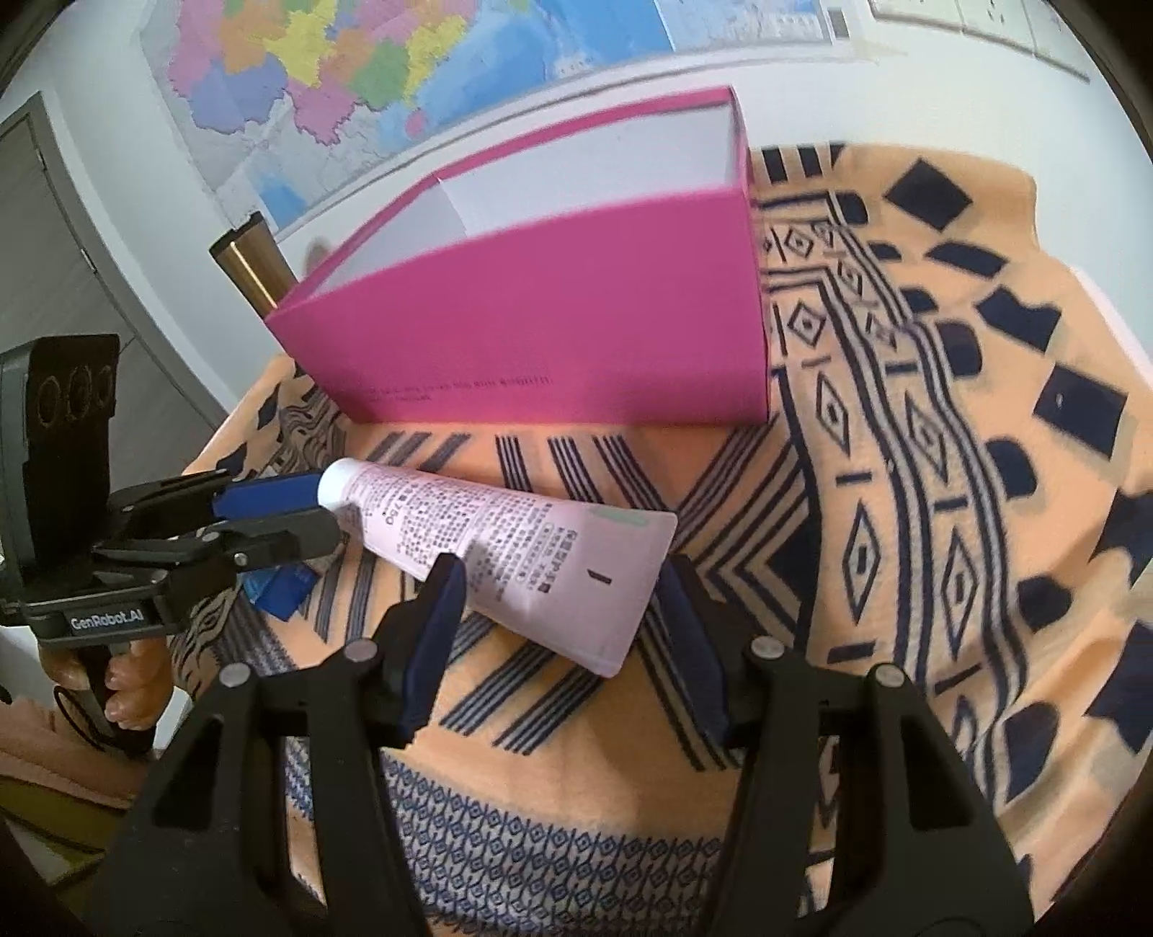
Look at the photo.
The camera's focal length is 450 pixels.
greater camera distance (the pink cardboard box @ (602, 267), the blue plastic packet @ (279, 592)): the blue plastic packet
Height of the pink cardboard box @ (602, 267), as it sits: 10.4 centimetres
